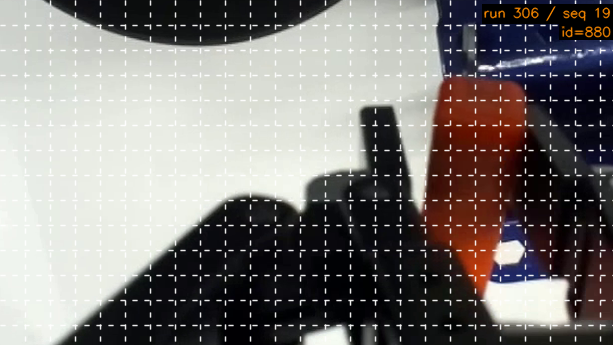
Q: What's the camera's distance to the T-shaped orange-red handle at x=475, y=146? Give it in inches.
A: 5.8
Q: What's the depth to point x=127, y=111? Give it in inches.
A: 13.8
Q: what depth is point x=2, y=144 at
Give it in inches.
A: 14.5
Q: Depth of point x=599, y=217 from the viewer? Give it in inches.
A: 4.5
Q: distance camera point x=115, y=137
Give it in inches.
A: 14.1
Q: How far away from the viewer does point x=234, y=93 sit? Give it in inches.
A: 13.3
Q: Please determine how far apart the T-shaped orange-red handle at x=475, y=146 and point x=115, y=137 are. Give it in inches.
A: 9.7
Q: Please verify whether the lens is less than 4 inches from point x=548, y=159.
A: nope
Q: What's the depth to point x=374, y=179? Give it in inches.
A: 5.2
